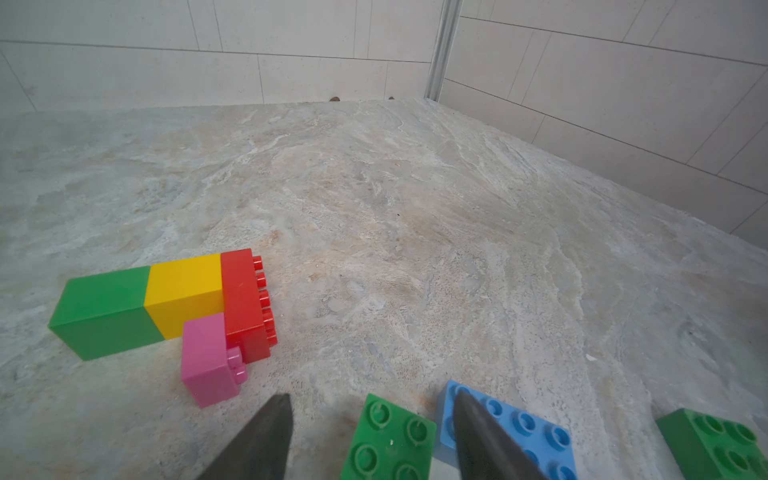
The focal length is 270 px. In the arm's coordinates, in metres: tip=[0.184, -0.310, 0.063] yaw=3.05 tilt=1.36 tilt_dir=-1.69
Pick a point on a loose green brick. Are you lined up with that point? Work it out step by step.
Loose green brick: at (389, 443)
Going straight down, the gripper lands at: (365, 430)
Gap right in the picture ≈ 0.009 m
Gap up in the picture ≈ -0.003 m
Picture right, in the arm's axes = (cos(yaw), sin(yaw)) = (cos(3.05), sin(3.05)) = (-0.996, 0.091)
Picture up, in the arm's axes = (-sin(yaw), cos(yaw)) = (-0.091, -0.996)
Move = gap right × picture right + gap up × picture up = 0.009 × (-0.996, 0.091) + (-0.003) × (-0.091, -0.996) = (-0.009, 0.004) m
New position = tip + move = (0.184, -0.310) + (-0.009, 0.004) = (0.175, -0.306) m
Length of the move = √((-0.009)² + 0.004²) = 0.010 m
Lined up (within 0.02 m)? 0.010 < 0.02, so yes
